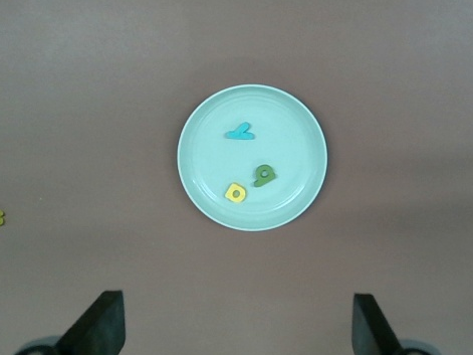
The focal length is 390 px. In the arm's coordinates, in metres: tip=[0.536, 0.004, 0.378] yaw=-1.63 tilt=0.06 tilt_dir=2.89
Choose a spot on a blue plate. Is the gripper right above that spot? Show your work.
Blue plate: pixel (252, 151)
Where the gripper would land: (260, 154)
Offset right in the picture ≈ -0.010 m
Offset up in the picture ≈ 0.005 m
Picture right, in the arm's axes = (cos(yaw), sin(yaw)) = (cos(-1.63), sin(-1.63)) = (-0.059, -0.998)
Picture up, in the arm's axes = (-sin(yaw), cos(yaw)) = (0.998, -0.059)
Move = offset right * picture right + offset up * picture up = -0.010 * (-0.059, -0.998) + 0.005 * (0.998, -0.059) = (0.006, 0.010) m
Goal = tip + move = (0.536, 0.004) + (0.006, 0.010) = (0.542, 0.014) m
Distance to move = sqrt(0.006^2 + 0.010^2) = 0.012 m
Lined up (within 0.02 m)? 0.012 < 0.02, so yes
